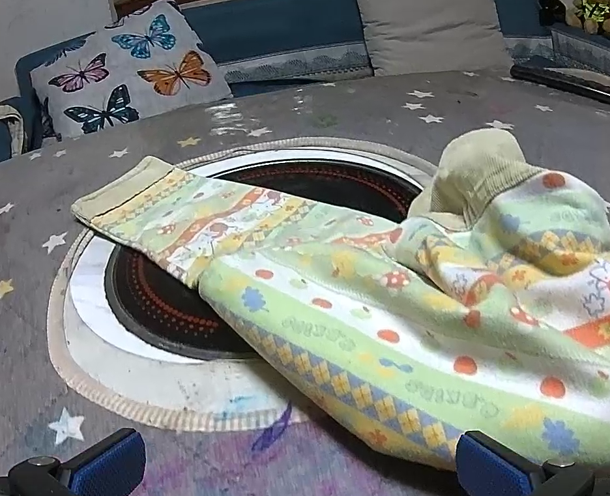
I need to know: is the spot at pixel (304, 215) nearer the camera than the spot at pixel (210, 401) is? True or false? false
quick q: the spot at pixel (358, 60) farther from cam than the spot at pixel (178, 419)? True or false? true
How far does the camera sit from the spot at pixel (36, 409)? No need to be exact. It's roughly 224mm from the lens.
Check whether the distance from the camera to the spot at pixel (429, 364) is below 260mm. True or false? true
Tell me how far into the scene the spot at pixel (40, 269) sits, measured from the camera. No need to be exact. The depth is 339mm.
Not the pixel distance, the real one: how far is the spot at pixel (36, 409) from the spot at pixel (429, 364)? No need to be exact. approx 205mm
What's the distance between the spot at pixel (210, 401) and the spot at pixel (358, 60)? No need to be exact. approx 1878mm
